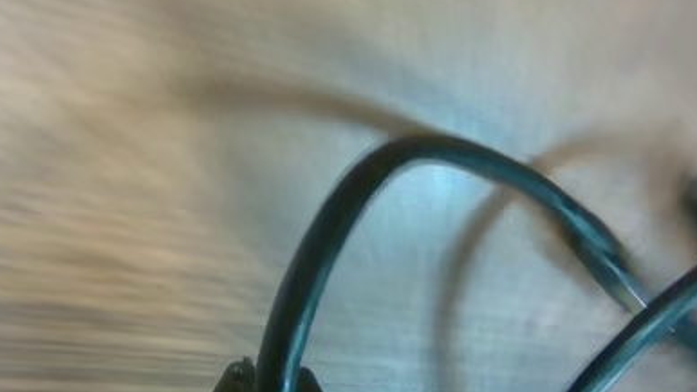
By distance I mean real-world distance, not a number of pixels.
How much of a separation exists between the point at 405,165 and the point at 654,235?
3.47 inches

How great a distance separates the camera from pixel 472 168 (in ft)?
0.440

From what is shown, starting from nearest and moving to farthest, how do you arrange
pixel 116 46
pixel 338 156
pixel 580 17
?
pixel 116 46
pixel 338 156
pixel 580 17

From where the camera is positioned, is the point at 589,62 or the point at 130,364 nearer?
the point at 130,364

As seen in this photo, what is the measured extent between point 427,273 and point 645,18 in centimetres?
8.0

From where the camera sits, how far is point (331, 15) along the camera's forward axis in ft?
0.354

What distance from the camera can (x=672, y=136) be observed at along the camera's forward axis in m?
0.164

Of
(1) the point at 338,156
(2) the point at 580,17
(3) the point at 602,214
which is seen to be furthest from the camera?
(3) the point at 602,214

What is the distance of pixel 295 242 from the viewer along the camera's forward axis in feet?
0.387

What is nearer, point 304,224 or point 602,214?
point 304,224

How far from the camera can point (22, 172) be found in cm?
8.9

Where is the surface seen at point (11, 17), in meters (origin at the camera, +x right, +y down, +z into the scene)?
(-0.051, -0.027, 0.083)

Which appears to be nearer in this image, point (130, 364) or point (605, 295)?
point (130, 364)

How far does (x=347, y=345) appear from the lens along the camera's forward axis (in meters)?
0.131

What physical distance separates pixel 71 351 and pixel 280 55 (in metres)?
0.066

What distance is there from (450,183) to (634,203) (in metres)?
0.062

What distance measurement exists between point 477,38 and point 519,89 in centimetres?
1.7

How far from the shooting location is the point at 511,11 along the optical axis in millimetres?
128

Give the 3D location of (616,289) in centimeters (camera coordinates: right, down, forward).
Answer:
(7.3, 2.6, 17.1)

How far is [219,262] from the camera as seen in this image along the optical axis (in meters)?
0.111

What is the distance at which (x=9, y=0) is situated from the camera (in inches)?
3.22

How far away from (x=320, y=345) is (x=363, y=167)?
4.0 centimetres

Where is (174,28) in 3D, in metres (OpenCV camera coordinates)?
(-0.029, -0.028, 0.095)
